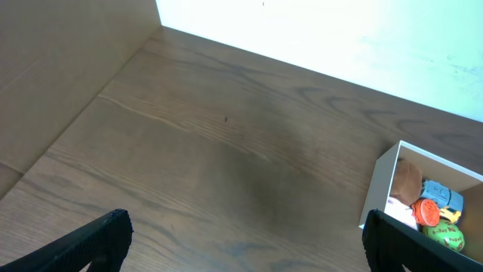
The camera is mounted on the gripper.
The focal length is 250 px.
Query: To pick up the brown plush located at (408, 176), how wide is it across?
Result: 55 mm
Query: Sanity check: how long is the brown plush located at (408, 176) really?
Result: 86 mm
